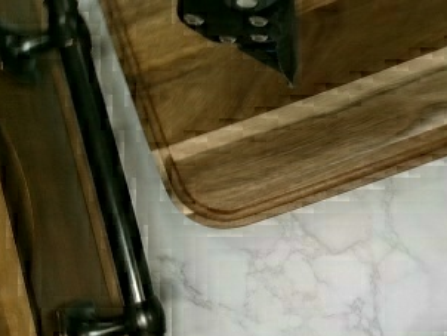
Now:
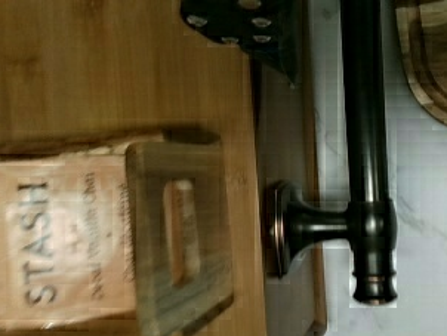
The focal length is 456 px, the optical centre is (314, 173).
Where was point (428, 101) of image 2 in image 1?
[190, 211]
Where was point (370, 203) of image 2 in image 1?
[138, 303]
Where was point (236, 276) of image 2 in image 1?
out of view
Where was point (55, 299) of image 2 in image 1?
out of view
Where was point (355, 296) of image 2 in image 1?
out of view
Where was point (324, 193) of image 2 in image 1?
hidden
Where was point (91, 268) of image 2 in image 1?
out of view
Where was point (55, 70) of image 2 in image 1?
out of view
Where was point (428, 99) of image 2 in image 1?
[190, 210]
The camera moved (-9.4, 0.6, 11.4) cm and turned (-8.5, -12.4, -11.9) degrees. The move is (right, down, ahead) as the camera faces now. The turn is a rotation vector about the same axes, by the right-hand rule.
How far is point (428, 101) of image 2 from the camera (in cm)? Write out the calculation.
Same point in image 1: (190, 211)
Lens distortion: small
Corrected for the turn = (190, 211) rotated by (8.5, 12.4, 11.9) degrees = (293, 128)
Shift in x = 293 - 428 = -135 px
Pixels from centre = 293 - 314 = -21 px
Depth = (focal length * move right - pixels from centre * move ahead) / shift = (456 * (-9.4) - (-21) * 11.4) / (-135) = (-4286.4 - (-239.4)) / (-135) = -4047 / (-135) = 30.0 cm
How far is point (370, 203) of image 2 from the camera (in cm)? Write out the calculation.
Same point in image 1: (138, 303)
Lens distortion: small
Corrected for the turn = (138, 303) rotated by (8.5, 12.4, 11.9) degrees = (233, 201)
Shift in x = 233 - 370 = -137 px
Pixels from centre = 233 - 314 = -81 px
Depth = (focal length * move right - pixels from centre * move ahead) / shift = (456 * (-9.4) - (-81) * 11.4) / (-137) = (-4286.4 - (-923.4)) / (-137) = -3363 / (-137) = 24.5 cm
